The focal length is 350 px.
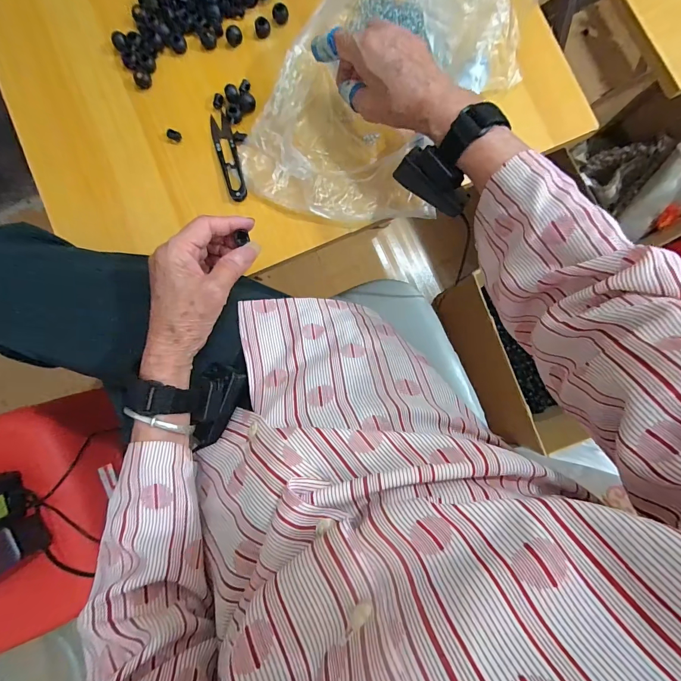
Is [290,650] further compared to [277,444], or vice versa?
[277,444]

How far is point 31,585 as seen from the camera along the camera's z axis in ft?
2.035

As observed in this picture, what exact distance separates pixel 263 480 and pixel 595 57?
125.8cm

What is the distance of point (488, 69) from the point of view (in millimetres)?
356

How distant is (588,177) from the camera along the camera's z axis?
2.531 ft

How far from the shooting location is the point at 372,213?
377 mm

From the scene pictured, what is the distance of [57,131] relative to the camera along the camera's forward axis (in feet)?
1.263

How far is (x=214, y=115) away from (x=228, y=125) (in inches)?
0.82

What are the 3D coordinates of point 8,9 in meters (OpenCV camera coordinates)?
(-0.376, -0.375, 0.395)

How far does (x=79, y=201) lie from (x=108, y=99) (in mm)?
124

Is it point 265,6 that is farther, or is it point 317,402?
point 265,6

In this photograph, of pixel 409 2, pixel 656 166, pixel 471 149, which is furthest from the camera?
pixel 656 166

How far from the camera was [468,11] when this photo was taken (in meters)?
0.349

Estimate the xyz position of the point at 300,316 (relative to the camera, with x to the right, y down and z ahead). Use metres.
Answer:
(-0.039, -0.023, 0.341)

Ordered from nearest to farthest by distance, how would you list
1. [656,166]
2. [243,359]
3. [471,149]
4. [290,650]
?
[290,650] → [471,149] → [243,359] → [656,166]

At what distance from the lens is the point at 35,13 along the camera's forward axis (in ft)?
1.301

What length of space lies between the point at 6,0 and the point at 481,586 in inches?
28.05

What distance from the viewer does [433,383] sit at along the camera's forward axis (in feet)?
0.996

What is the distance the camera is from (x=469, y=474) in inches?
8.48

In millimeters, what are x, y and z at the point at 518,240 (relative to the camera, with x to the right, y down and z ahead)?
(141, -79, 276)

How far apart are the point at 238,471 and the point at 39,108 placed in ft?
1.511

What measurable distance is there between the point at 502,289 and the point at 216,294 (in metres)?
0.238

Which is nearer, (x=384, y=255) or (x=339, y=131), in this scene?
(x=339, y=131)
